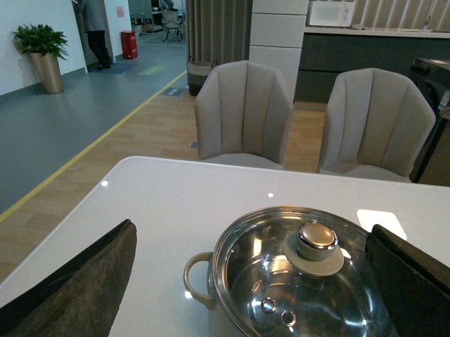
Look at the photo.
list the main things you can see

lidded metal pot, white table, two chairs, potted plant, cabinets, gripper fingers

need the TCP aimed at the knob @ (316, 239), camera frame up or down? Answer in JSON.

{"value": "down"}

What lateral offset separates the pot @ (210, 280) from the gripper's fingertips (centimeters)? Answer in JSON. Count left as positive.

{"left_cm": 2.5}

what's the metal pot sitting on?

the white table

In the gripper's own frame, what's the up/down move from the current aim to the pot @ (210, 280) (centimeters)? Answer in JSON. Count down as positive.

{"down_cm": 21.7}

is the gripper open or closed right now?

open

